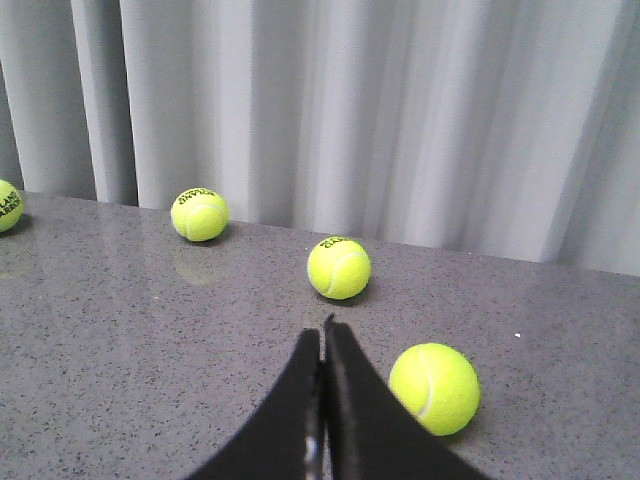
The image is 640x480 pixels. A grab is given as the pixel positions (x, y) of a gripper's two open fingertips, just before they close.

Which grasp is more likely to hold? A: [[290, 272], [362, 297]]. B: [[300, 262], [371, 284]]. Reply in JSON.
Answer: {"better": "B", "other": "slips"}

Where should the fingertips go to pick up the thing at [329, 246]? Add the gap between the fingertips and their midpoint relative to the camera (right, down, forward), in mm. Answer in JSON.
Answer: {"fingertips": [[304, 257], [368, 288]], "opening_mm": 86, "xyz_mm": [19, 46, 521]}

